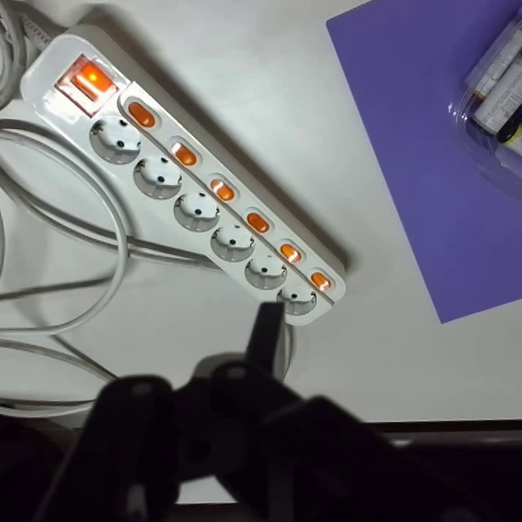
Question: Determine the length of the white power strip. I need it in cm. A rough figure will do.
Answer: 32 cm or so.

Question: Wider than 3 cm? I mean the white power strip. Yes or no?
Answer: yes

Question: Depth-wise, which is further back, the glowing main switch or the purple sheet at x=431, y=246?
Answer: Looks like the purple sheet.

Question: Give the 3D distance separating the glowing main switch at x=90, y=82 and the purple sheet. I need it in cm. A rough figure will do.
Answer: The distance is about 33 cm.

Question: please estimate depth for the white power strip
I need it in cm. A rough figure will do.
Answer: That's 44 cm.

